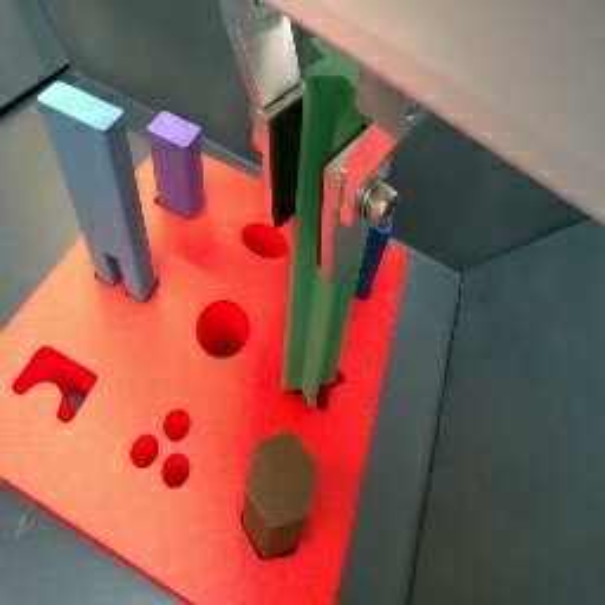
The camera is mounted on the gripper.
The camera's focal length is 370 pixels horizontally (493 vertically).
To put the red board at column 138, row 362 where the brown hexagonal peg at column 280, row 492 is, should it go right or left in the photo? right
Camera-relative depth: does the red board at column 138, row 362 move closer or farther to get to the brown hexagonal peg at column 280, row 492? closer
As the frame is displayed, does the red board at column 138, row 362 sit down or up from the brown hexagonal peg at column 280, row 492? up
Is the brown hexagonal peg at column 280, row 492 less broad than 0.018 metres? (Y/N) N
